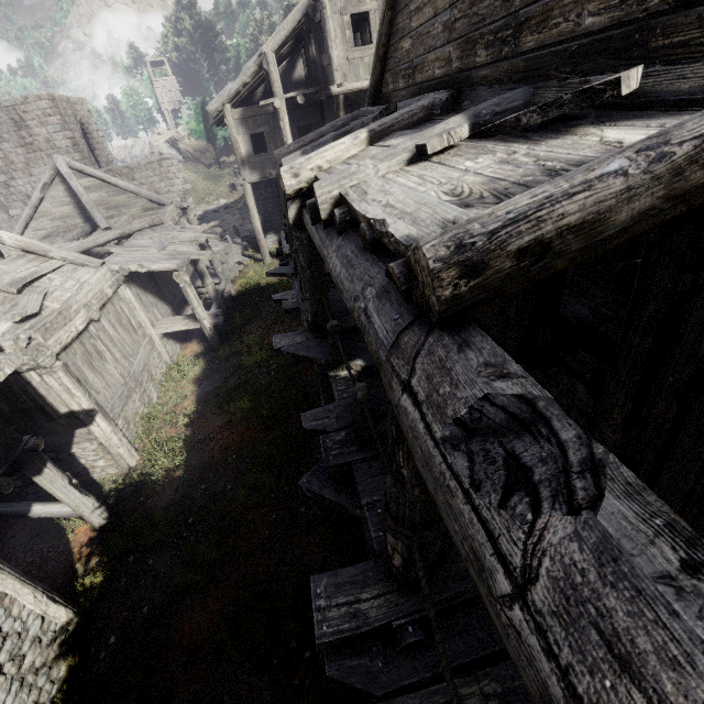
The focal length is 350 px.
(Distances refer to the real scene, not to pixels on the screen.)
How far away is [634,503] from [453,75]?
5.81 metres

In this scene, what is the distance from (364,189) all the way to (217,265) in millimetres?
16130

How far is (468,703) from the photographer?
2379mm

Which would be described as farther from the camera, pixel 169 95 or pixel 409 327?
pixel 169 95

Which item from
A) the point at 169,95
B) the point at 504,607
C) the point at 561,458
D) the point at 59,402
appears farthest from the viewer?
the point at 169,95

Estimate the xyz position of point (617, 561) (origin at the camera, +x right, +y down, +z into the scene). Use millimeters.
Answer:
(592, 467, 785)

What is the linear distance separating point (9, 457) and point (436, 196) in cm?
900

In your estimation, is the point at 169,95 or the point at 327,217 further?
the point at 169,95

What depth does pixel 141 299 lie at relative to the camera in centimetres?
1390

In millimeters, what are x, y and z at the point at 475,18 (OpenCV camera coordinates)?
(1439, -3883, 4094)

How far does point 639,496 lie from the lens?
90 centimetres

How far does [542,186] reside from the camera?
1.66 m

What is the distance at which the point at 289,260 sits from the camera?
10188 mm

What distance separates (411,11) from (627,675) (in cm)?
771

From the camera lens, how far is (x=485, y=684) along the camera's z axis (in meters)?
2.44

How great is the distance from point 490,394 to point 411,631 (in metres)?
2.41

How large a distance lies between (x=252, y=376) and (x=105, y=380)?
434 centimetres

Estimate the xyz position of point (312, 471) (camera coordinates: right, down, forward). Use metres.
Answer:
(-0.49, 1.50, 4.43)

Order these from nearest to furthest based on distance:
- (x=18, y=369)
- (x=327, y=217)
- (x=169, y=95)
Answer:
(x=327, y=217) < (x=18, y=369) < (x=169, y=95)

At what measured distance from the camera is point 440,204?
7.19 feet

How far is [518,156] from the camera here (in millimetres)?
2502

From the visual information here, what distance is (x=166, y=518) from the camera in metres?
8.15

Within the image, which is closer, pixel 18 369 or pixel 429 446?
pixel 429 446
